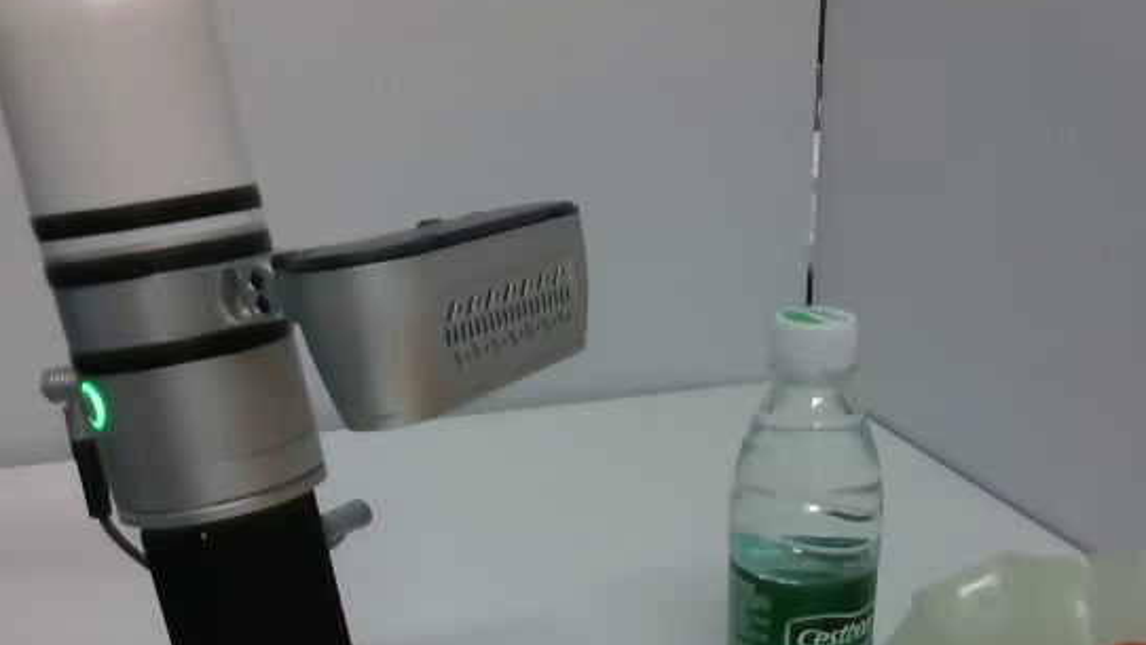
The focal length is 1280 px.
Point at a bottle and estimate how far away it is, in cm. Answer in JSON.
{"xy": [808, 468], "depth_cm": 47.3}
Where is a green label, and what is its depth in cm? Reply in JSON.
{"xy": [798, 635], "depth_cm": 48.8}
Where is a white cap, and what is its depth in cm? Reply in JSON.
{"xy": [812, 339], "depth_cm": 45.6}
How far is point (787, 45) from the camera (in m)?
0.877
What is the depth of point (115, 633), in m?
0.603
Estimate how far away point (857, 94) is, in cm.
85.5
